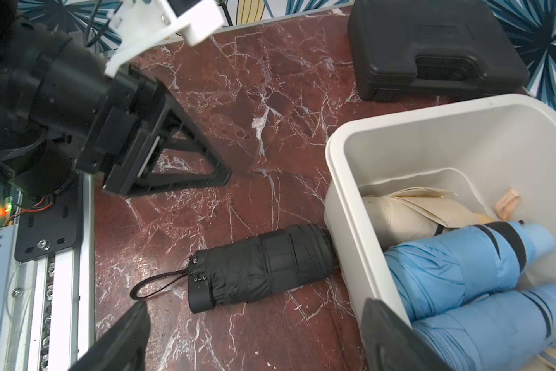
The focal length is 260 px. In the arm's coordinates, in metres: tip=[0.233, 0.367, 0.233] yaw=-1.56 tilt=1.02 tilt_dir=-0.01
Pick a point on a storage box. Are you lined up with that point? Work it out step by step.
Storage box: pixel (500, 139)
Going straight down, the gripper lands at: (249, 329)
Gap right in the image ≈ 0.252 m
Gap up in the image ≈ 0.156 m
Image right, in the arm's axes = (cos(yaw), sin(yaw)) = (cos(-1.56), sin(-1.56)) = (0.011, -1.000)
Image up, in the arm's axes = (-sin(yaw), cos(yaw)) = (1.000, 0.011)
Move = gap right × image right + gap up × image up = 0.252 × (0.011, -1.000) + 0.156 × (1.000, 0.011) = (0.159, -0.250) m
Goal = tip + move = (0.233, 0.367) + (0.159, -0.250) = (0.392, 0.117) m
Distance to move = √(0.159² + (-0.250)²) = 0.296 m
Lined up (within 0.02 m)? 0.296 ≥ 0.02, so no
